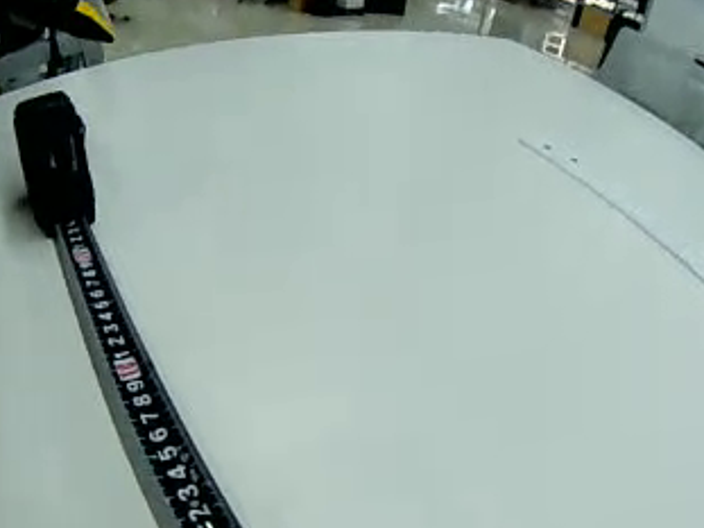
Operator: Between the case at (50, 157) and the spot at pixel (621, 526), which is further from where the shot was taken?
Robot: The case at (50, 157).
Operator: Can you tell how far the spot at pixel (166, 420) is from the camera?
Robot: ~183 mm.
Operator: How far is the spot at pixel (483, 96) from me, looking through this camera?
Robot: ~619 mm.
